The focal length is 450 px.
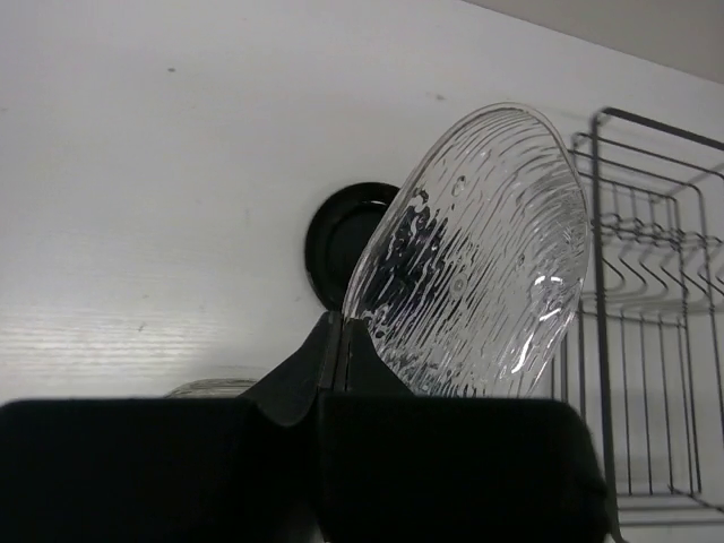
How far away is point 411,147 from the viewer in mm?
486

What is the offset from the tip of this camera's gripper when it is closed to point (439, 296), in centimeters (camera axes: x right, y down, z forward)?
(3.8, -0.8, 3.6)

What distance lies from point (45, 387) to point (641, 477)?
1.987 ft

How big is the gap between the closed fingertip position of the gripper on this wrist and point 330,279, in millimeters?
271

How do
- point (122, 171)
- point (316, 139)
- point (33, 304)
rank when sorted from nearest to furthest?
point (33, 304) → point (122, 171) → point (316, 139)

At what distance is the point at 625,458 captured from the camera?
50.0cm

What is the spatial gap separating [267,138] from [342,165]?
7.8 centimetres

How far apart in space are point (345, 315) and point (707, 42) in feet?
2.448

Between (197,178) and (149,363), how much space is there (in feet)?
0.553

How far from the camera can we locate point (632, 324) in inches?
21.28

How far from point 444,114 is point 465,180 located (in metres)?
0.368

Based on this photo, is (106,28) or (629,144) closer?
(106,28)

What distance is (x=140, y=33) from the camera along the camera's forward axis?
1.355 ft

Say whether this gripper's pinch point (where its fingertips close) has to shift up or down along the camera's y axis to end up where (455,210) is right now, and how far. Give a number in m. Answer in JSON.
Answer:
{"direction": "up", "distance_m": 0.042}

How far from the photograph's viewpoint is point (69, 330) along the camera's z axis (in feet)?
1.150

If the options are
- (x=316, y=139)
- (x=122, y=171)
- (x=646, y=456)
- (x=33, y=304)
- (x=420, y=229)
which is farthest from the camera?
(x=646, y=456)

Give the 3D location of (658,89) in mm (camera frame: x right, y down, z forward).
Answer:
(434, -271, 642)

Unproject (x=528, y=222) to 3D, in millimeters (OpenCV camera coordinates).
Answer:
(76, -24, 203)

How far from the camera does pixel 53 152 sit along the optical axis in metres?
0.371

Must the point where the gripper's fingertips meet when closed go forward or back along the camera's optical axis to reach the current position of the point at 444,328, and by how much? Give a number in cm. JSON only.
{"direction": "forward", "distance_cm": 4.2}

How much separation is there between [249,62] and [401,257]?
371 mm

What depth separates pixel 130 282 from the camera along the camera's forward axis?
14.62 inches

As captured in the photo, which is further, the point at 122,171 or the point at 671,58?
the point at 671,58

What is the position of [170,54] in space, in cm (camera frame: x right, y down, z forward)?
(-18.2, -21.0, 41.8)

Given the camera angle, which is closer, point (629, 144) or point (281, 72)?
point (281, 72)

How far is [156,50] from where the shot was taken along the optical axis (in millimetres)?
415

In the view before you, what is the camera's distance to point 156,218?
1.272ft
